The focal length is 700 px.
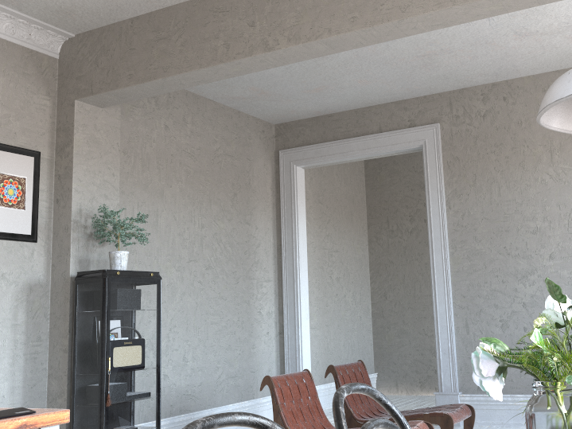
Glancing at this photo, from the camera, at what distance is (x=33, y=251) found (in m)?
5.30

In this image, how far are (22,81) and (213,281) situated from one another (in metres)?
2.61

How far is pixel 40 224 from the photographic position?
5366mm

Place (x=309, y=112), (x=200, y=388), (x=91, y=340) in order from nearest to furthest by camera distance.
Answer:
(x=91, y=340)
(x=200, y=388)
(x=309, y=112)

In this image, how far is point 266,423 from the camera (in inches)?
50.2

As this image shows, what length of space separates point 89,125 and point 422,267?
536 centimetres

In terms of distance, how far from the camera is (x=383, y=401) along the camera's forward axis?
67.4 inches

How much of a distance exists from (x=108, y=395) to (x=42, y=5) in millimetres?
2721

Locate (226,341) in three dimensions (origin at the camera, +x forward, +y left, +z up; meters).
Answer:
(7.07, 0.58, -1.24)

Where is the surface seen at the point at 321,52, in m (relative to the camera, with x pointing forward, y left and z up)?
(4.57, -0.23, 1.06)

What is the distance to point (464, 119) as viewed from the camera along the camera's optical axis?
696cm

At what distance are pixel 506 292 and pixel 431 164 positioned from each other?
58.4 inches

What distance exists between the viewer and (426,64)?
6.32 m

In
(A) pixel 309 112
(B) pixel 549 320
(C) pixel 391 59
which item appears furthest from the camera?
(A) pixel 309 112

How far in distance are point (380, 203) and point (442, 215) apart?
119 inches

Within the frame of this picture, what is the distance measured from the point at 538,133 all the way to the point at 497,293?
1584 mm

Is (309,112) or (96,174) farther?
(309,112)

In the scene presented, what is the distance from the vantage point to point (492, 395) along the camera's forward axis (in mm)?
1187

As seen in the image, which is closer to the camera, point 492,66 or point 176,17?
point 176,17

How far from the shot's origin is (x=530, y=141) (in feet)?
21.6

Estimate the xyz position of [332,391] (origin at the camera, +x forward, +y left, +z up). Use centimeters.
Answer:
(868, -58, -215)

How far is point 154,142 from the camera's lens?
6.48 meters

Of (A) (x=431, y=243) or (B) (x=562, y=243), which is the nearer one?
(B) (x=562, y=243)
